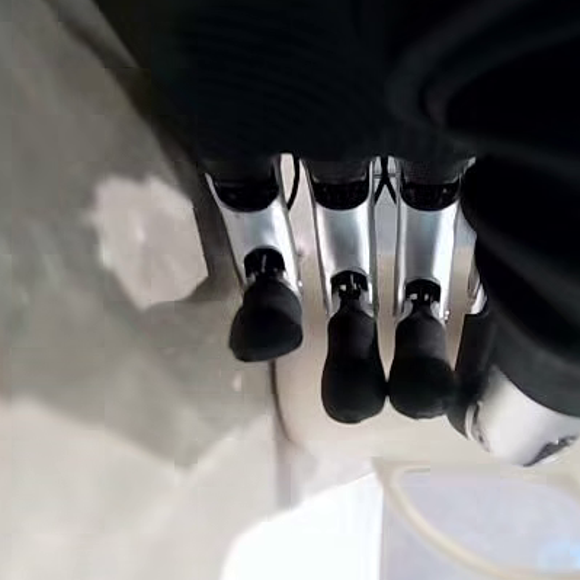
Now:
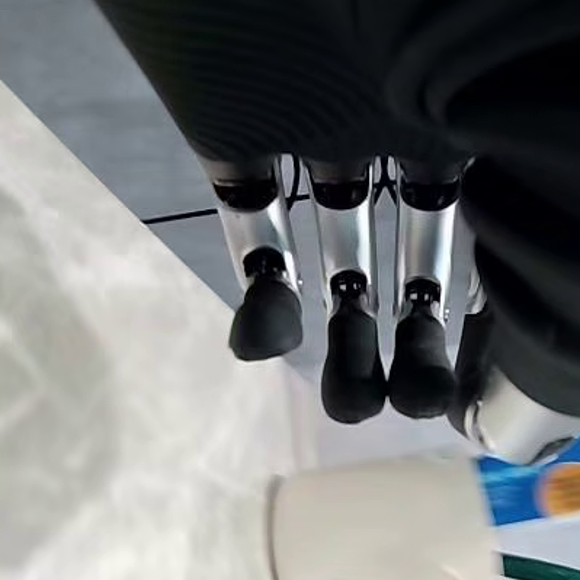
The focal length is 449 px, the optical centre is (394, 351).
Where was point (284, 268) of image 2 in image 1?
on the gripper
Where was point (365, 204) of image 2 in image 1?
on the gripper
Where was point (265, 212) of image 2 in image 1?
on the gripper
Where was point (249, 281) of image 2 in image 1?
on the gripper
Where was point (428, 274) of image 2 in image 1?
on the gripper
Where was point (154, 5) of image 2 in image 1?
on the gripper
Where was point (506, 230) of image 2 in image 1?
on the gripper
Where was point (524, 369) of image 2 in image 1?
on the gripper
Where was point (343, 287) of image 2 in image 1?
on the gripper
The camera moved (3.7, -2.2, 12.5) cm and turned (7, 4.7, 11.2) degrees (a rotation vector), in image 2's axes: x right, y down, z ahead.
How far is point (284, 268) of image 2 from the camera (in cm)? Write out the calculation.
Same point in image 1: it moves with the camera, so can't triangulate
Depth by eye ≈ 14.3 cm
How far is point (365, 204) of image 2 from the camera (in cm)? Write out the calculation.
Same point in image 1: it moves with the camera, so can't triangulate
Depth by eye ≈ 13.6 cm
